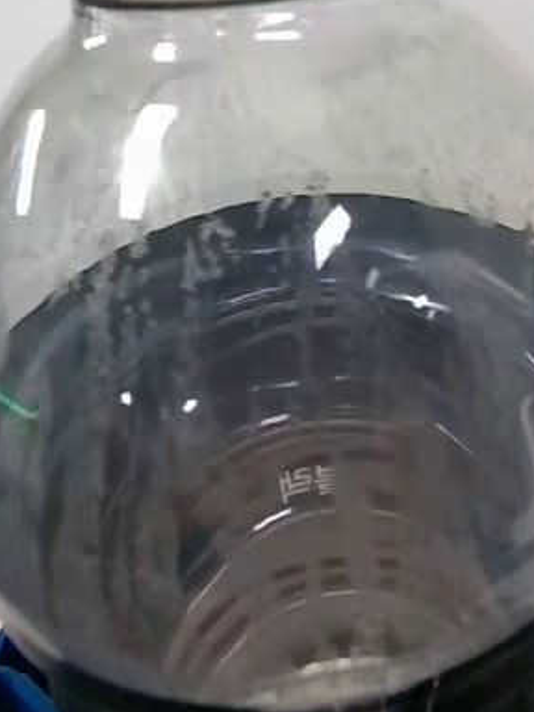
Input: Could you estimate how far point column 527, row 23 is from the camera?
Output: 40.7 cm or so.
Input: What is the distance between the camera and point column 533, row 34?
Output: About 40.8 cm from the camera.
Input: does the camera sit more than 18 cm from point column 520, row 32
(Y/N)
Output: Y
